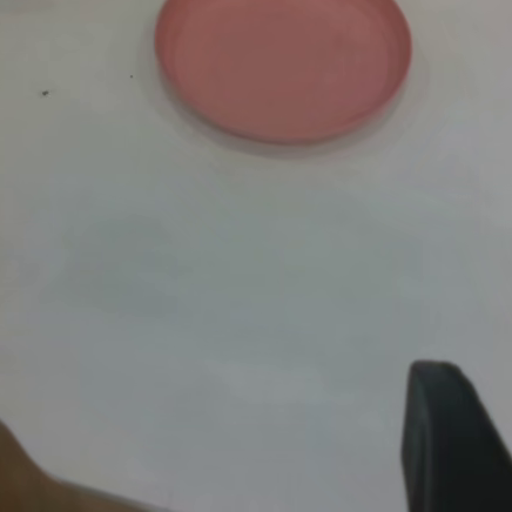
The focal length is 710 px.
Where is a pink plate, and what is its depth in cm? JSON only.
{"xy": [284, 46], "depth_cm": 58.2}
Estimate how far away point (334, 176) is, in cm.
52.2
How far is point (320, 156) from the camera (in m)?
0.531
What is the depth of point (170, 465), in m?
0.416
